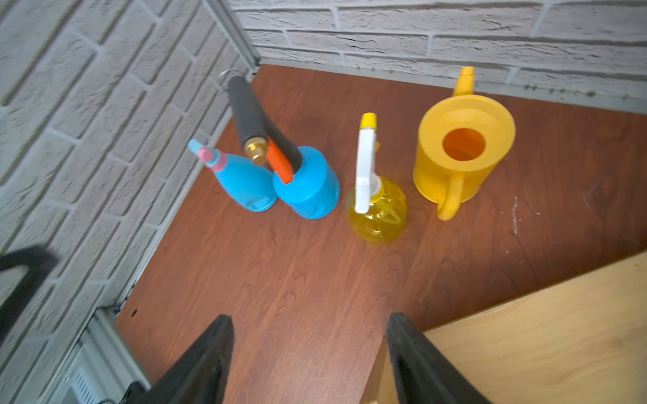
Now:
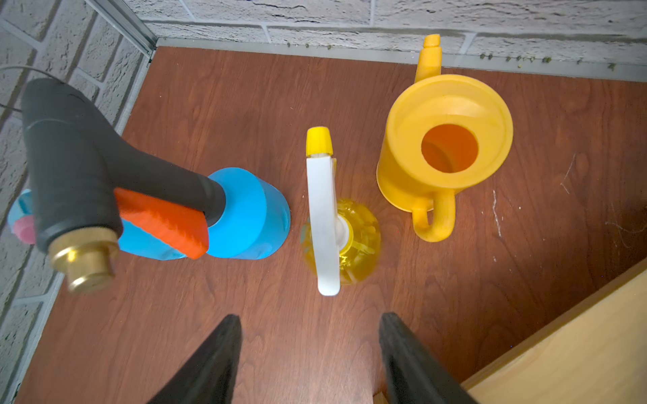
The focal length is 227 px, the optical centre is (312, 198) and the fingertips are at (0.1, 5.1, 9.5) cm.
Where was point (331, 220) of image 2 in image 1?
[368, 169]
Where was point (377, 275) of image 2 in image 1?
[401, 248]
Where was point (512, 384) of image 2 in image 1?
[491, 324]
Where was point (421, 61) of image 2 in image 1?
[458, 86]
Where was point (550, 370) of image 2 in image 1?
[525, 319]
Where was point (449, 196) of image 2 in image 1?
[458, 178]
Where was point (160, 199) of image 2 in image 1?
[274, 147]
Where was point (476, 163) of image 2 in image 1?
[482, 156]
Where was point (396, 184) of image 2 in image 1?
[424, 174]
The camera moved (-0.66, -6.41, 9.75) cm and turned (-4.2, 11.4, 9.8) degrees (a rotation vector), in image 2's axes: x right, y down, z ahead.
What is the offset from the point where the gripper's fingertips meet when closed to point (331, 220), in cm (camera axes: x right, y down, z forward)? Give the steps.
In image 1: (368, 169)
Lens distortion: small
Corrected for the turn = (368, 169) rotated by (4.2, -11.4, -9.8) degrees = (315, 148)
Shift in y = 148 - 220 = -72 px
Pixels from centre = 148 - 198 = -50 px
Depth = (focal length * move down - pixels from centre * move ahead) / shift = (227 * (-6.41) - (-50) * 9.75) / (-72) = (-1455.07 - (-487.5)) / (-72) = -967.57 / (-72) = 13.4 cm
Right of the camera = (x - centre x) * depth / focal length = (331 - 312) * 13.4 / 227 = 1.1 cm
Down from the camera = (y - centre y) * depth / focal length = (220 - 198) * 13.4 / 227 = 1.3 cm
Offset = (right, down, depth) - fingertips = (1.1, 1.3, 13.4) - (0.1, 5.1, 9.5) = (1.0, -3.8, 3.9) cm
Between the fingers? no
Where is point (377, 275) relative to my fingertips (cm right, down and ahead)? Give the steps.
In image 1: (401, 248)
Lens distortion: small
Corrected for the turn = (401, 248) rotated by (4.2, -11.4, -9.8) degrees = (357, 217)
Shift in y = 217 - 275 = -58 px
Pixels from centre = 217 - 198 = 19 px
Depth = (focal length * move down - pixels from centre * move ahead) / shift = (227 * (-6.41) - 19 * 9.75) / (-58) = (-1455.07 - 185.25) / (-58) = -1640.32 / (-58) = 28.3 cm
Right of the camera: about 8.1 cm
Down from the camera: about 9.0 cm
Offset = (right, down, depth) - fingertips = (8.1, 9.0, 28.3) - (0.1, 5.1, 9.5) = (8.0, 3.9, 18.8) cm
Between the fingers? no
